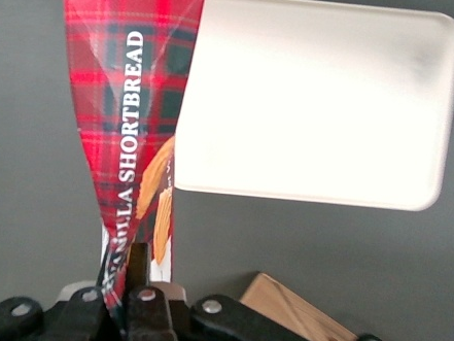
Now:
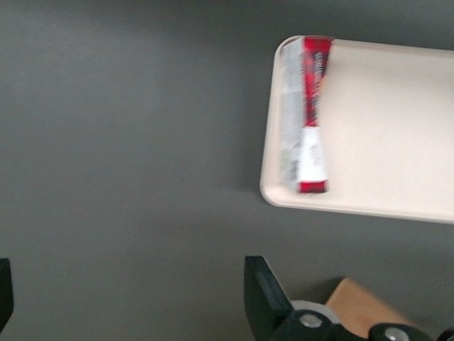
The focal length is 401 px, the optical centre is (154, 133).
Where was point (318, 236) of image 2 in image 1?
[231, 224]
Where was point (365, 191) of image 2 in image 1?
[285, 172]
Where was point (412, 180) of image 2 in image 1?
[339, 159]
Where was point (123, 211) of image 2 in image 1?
[4, 196]
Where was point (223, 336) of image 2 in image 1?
hidden
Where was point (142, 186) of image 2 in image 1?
[25, 168]
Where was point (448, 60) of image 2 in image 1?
[382, 17]
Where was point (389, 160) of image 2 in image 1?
[313, 135]
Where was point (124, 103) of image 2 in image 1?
[1, 70]
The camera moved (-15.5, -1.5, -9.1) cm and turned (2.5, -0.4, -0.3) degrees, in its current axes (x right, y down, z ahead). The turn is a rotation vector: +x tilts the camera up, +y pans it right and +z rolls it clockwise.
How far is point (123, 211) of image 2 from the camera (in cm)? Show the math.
In image 1: (4, 196)
Lens distortion: small
With the camera's turn undone = (4, 196) rotated by (-2.5, 0.4, 0.3) degrees = (6, 213)
Shift in x = 6 - 123 = -117 px
Pixels from centre = 6 - 154 = -148 px
Depth = (focal length * move right - pixels from centre * move ahead) / shift = (401 * (-15.5) - (-148) * (-9.1)) / (-117) = (-6215.5 - 1346.8) / (-117) = -7562.3 / (-117) = 64.6 cm
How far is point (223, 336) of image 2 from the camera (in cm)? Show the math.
In image 1: hidden, so can't triangulate
Depth: about 64.8 cm
